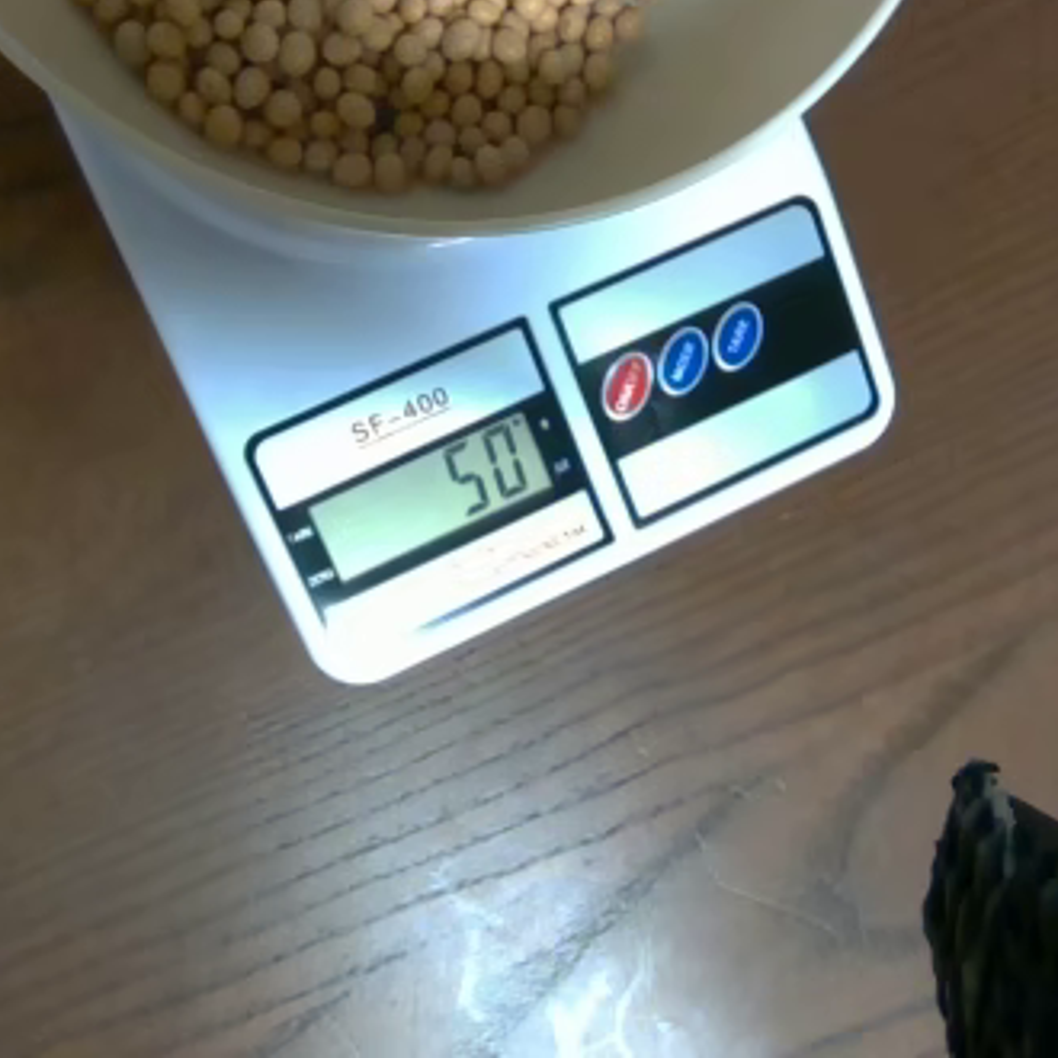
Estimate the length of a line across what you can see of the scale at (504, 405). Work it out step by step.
True span ≈ 15.0 cm
Opposite edges: (193, 410), (802, 131)
Span in the image = √((802 - 193)² + (410 - 131)²) = 670 px
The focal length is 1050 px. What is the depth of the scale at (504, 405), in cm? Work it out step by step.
Distance from the camera = focal length × true span / span in the image = 1050 × 15.0 / 670 = 23.5 cm
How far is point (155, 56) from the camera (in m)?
0.198
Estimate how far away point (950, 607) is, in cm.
27.0
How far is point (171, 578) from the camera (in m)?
0.241
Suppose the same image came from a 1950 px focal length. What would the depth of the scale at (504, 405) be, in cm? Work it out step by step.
Distance from the camera = focal length × true span / span in the image = 1950 × 15.0 / 670 = 43.7 cm
